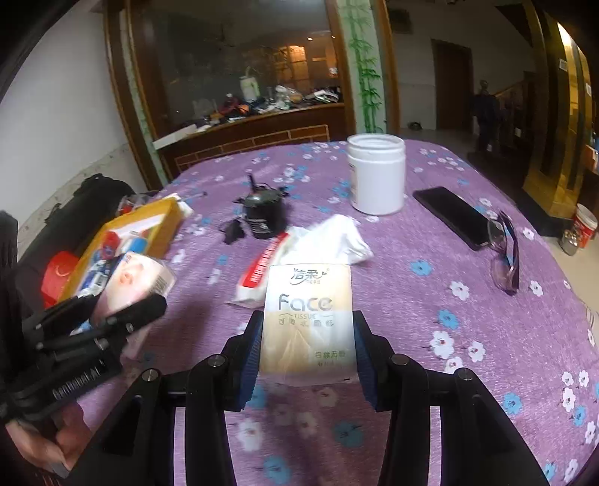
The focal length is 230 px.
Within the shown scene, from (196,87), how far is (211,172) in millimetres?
1063

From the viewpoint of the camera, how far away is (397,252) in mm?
263

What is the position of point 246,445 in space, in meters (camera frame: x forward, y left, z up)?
(0.128, 0.045, -0.145)

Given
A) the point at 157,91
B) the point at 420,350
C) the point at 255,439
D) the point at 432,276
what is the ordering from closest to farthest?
the point at 255,439
the point at 420,350
the point at 432,276
the point at 157,91

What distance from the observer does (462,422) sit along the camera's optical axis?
4.2 centimetres

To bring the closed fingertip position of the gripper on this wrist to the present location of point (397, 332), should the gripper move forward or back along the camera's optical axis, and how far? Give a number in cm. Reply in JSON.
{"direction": "forward", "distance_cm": 5.8}

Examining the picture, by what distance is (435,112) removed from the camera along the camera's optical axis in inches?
132.25

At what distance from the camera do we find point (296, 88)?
3.474 ft

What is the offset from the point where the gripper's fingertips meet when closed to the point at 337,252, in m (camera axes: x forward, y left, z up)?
(0.092, -0.031, 0.041)

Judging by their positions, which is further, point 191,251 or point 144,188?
point 144,188

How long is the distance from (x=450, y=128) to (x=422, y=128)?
0.670 m

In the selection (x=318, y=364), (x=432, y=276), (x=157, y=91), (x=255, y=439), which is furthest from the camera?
(x=157, y=91)

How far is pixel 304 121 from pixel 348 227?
1.071 metres

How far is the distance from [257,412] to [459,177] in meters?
0.523

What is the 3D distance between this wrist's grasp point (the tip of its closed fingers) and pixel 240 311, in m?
0.127

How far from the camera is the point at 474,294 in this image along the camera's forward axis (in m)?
0.195

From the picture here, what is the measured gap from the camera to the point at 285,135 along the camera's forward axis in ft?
3.628

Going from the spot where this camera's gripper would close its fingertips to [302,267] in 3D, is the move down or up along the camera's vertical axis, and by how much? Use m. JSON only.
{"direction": "up", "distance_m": 0.031}

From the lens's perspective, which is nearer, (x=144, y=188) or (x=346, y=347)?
(x=346, y=347)

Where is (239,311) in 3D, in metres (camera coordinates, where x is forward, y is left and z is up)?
(0.233, 0.070, -0.058)

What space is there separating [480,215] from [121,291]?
440 mm

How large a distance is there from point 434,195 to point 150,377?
0.415 metres

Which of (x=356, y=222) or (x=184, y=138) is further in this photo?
(x=184, y=138)

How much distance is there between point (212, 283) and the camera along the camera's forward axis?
0.268 meters

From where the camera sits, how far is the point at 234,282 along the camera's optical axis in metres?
0.265

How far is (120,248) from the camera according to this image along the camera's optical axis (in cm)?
32.4

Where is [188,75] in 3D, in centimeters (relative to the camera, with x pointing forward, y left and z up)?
(100.3, 76.6, 118.7)
